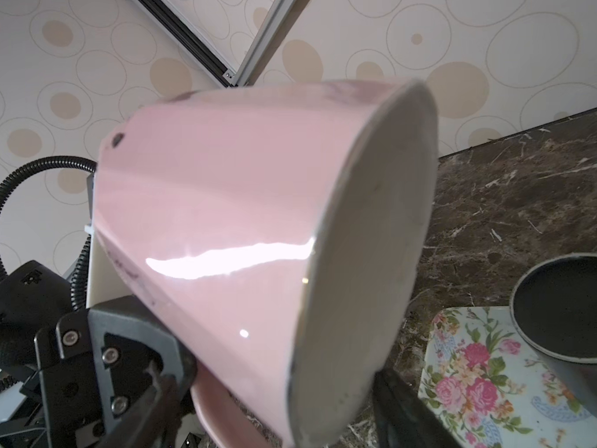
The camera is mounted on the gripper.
**Moving the floral tray at [491, 391] toward the pink mug at [265, 192]: is that a move to the left or to the right in this view?**
left

**depth relative to the camera, the black mug at [596, 315] vs the pink mug at [265, 192]: farther or closer?**
farther

**So in this shot, is the pink mug at [265, 192] right or left of the black mug at [596, 315]?**
left

**Looking at the photo, should the gripper move up or down to decrease its distance from the pink mug at [265, 192]?**
up

**The floral tray at [491, 391] is fixed in place. Closer to the camera or farther from it: which way does the pink mug at [265, 192] have to go to reach it?**
farther

**To bring the floral tray at [491, 391] over to the pink mug at [265, 192], does the robot need to move it down or up in the image?**
up

